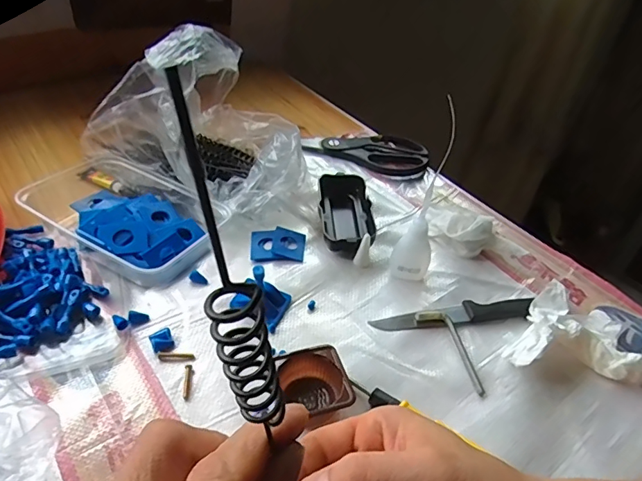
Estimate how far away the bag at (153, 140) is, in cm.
49.8
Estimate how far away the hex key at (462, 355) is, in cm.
38.6
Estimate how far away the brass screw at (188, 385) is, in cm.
34.9
